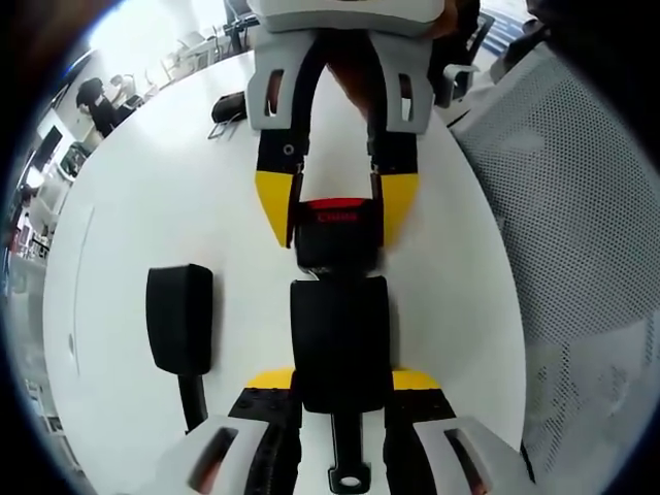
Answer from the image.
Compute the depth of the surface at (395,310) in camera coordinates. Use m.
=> ~0.129 meters.
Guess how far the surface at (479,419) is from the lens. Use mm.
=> ~101 millimeters.
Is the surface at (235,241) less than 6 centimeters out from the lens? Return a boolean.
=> False
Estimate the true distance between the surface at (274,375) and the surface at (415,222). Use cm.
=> ~13.0 centimeters.
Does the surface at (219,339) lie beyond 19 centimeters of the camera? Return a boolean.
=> False
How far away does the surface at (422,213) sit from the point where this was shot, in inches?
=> ~5.8 inches.
